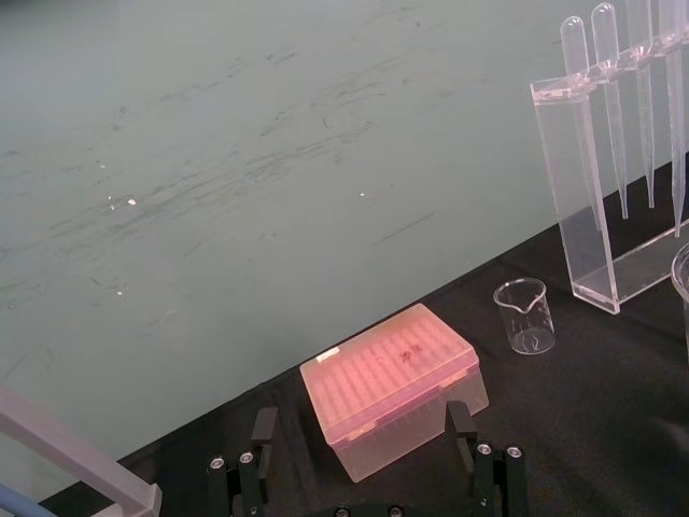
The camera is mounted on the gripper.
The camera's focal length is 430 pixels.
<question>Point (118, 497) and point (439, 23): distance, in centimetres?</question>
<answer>Estimated: 68.9 centimetres.</answer>
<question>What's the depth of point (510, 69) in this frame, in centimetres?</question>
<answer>Around 68.1 centimetres.</answer>
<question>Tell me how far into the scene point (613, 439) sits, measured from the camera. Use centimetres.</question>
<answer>It's roughly 24.6 centimetres from the lens.</answer>
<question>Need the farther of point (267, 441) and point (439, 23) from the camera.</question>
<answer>Point (439, 23) is the more distant one.</answer>
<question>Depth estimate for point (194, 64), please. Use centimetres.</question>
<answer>The camera is 54.5 centimetres from point (194, 64).</answer>
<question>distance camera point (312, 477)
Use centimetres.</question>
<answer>Close to 32.3 centimetres.</answer>
